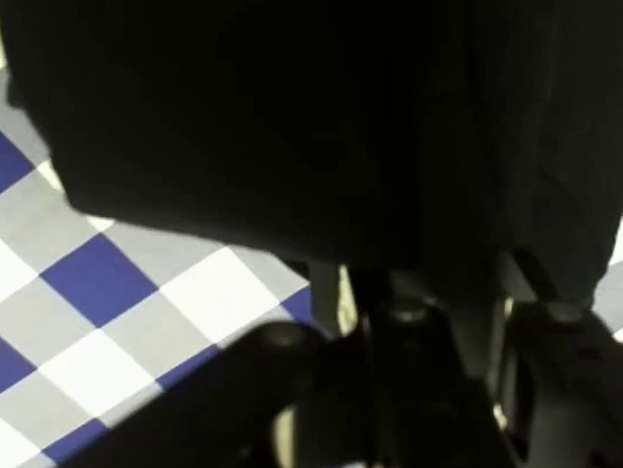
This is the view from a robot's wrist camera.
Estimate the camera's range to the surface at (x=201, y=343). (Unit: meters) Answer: Maybe 0.463 m.
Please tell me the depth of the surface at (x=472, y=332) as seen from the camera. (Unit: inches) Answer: Maybe 6.1 in.
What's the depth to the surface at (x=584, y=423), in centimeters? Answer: Roughly 11.1 cm.
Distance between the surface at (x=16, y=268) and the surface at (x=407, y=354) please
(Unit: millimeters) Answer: Somewhere around 345 mm.
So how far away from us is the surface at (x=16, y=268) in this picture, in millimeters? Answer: That's 425 mm.
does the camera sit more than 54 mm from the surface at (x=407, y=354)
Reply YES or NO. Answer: YES.
